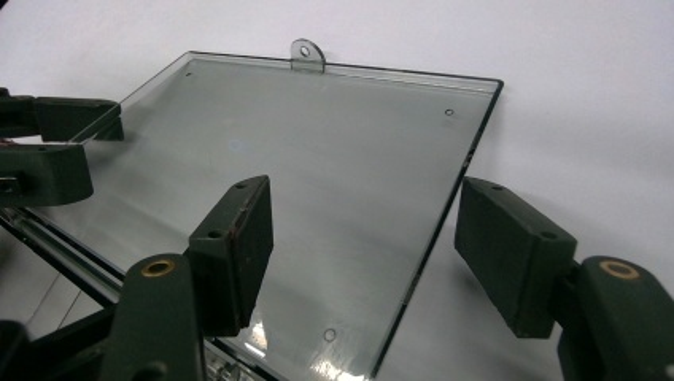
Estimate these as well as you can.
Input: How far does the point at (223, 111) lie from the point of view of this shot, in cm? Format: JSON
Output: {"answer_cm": 18.4}
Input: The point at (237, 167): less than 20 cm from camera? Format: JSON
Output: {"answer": true}
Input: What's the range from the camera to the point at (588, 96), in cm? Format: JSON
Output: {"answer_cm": 11.9}
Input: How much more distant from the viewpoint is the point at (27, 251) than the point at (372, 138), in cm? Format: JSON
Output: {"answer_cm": 5.4}
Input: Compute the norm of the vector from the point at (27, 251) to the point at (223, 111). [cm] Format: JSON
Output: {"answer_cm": 14.2}
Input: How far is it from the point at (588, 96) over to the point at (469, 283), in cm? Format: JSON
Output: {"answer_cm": 7.8}
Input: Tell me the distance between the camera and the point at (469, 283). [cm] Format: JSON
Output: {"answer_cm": 11.0}
